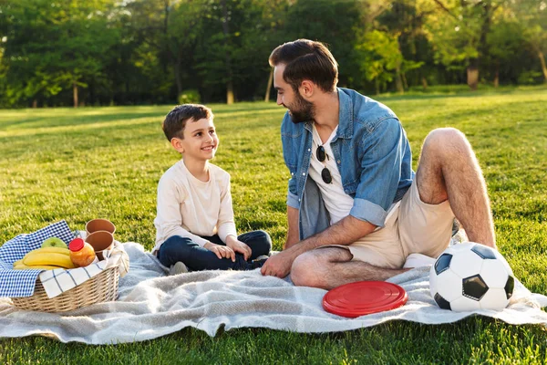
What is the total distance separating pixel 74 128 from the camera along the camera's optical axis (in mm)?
15102

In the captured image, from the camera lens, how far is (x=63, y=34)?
39344 millimetres

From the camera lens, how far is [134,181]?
284 inches

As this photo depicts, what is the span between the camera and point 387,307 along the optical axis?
2750 millimetres

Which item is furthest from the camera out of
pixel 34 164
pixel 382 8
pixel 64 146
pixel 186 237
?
pixel 382 8

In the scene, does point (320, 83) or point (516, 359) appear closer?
point (516, 359)

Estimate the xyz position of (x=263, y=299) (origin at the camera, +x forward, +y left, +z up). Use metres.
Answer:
(2.96, 0.05, -0.63)

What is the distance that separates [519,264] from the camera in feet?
11.5

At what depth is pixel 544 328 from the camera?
251 centimetres

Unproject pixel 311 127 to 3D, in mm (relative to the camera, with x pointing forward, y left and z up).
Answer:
(3490, -241, 351)

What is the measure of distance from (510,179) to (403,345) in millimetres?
4359

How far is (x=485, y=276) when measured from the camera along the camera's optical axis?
263cm

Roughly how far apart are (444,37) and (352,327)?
3518 cm

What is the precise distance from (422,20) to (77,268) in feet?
126

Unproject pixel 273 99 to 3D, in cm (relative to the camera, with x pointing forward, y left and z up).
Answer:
(3756, -3, 565)

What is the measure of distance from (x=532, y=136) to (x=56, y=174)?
7648 millimetres

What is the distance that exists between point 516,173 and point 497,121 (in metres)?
5.47

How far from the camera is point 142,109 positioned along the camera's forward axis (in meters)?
24.4

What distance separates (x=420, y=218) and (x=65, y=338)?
81.1 inches

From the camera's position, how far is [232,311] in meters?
2.92

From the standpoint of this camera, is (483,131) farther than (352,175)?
Yes

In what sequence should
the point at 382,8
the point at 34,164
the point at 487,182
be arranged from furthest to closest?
the point at 382,8
the point at 34,164
the point at 487,182

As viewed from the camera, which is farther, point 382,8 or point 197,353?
point 382,8
